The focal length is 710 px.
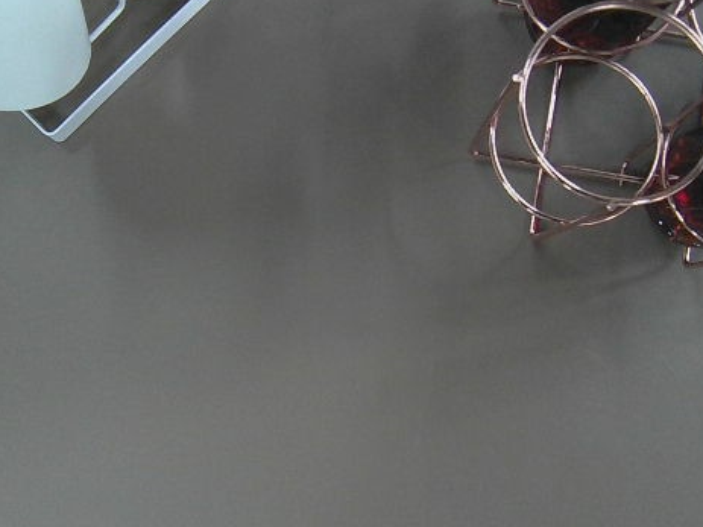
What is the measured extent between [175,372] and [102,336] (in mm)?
48

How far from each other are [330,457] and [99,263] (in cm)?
17.6

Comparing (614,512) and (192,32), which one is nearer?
(614,512)

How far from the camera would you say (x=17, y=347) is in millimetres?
406

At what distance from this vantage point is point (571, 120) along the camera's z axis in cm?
42.2

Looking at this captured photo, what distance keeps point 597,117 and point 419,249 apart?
0.13 meters

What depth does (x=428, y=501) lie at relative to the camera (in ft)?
1.31

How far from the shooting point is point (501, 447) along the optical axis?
401 millimetres

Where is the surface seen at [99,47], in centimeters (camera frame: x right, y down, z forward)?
(-14.9, -12.7, 42.0)

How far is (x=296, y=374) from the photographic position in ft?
1.33

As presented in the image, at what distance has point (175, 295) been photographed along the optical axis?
0.41 meters

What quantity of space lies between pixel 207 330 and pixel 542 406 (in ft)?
0.65

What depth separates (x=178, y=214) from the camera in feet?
1.36

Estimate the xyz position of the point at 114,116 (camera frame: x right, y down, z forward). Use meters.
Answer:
(-0.140, -0.087, 0.420)

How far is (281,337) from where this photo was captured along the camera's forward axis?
1.336 ft

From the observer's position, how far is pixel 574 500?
399mm

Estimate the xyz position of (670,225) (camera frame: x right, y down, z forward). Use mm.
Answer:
(175, -21, 394)

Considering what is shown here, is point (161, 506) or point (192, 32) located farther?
point (192, 32)

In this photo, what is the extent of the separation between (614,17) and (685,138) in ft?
0.22

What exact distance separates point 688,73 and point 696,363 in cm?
17.0

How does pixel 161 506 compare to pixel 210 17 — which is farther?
pixel 210 17
